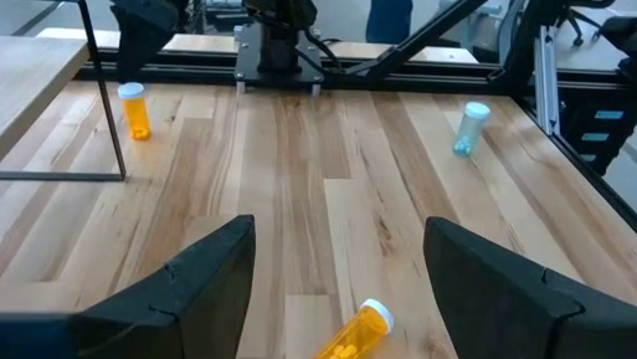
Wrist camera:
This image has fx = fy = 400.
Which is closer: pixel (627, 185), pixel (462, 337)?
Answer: pixel (462, 337)
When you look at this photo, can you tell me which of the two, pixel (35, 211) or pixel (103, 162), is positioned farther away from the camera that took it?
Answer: pixel (103, 162)
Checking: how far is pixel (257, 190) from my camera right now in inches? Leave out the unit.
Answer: 16.3
